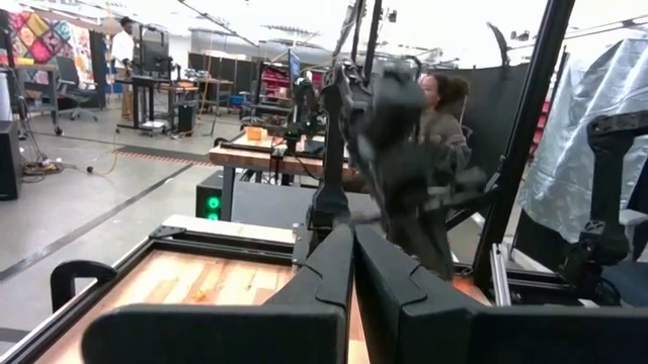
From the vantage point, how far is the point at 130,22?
5013 millimetres

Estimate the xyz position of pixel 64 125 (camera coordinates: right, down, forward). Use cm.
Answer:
(-430.5, -96.9, 532.8)

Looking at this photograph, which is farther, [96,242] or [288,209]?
[96,242]

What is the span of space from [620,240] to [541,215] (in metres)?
2.245

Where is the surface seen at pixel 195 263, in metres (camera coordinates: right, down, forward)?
(-0.270, 0.163, 0.678)

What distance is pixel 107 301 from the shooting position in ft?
1.754

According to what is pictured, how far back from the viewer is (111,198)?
3075 mm

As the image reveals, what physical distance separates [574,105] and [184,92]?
17.572 ft

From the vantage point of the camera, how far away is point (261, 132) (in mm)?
2227

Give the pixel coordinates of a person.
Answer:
(436, 120)

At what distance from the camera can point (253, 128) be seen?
221.0 cm

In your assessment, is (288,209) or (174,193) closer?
(288,209)

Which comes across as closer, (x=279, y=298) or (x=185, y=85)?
(x=279, y=298)

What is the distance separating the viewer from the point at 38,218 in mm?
2528

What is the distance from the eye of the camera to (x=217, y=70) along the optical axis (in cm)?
539.2

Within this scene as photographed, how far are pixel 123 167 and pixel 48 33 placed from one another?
2.802 m

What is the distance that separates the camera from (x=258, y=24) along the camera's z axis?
5170mm

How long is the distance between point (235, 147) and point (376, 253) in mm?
1893
